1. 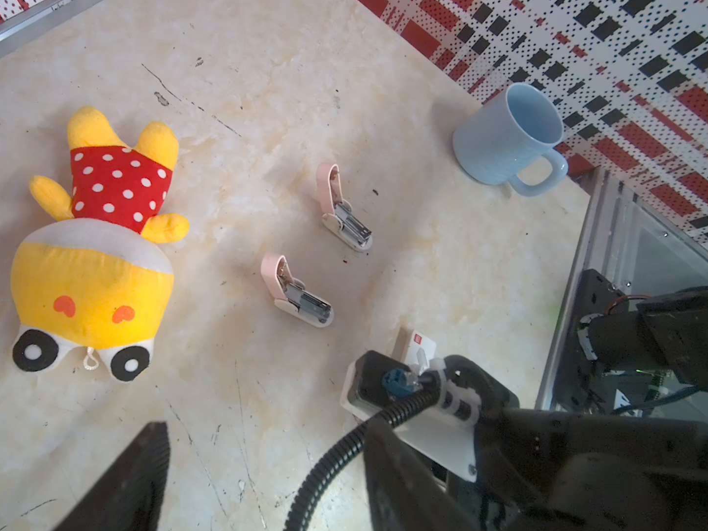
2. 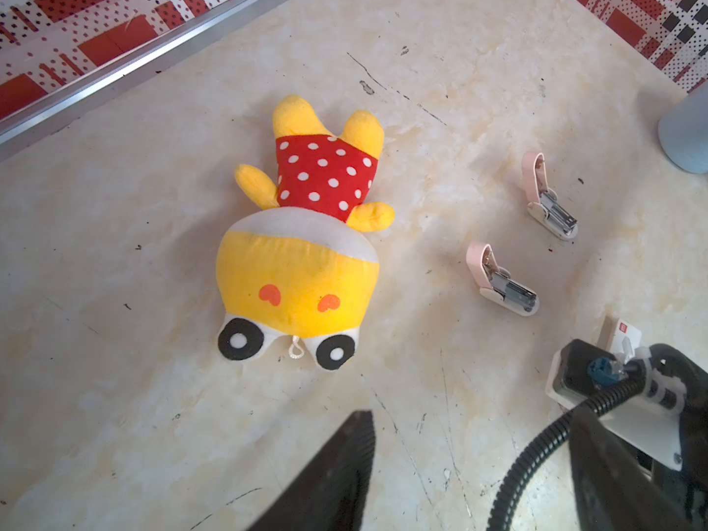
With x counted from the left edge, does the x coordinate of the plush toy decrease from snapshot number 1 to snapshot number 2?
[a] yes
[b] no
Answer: [b]
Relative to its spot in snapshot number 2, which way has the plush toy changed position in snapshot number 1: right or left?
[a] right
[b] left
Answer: [b]
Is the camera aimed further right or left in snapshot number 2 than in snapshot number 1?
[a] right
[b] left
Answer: [b]
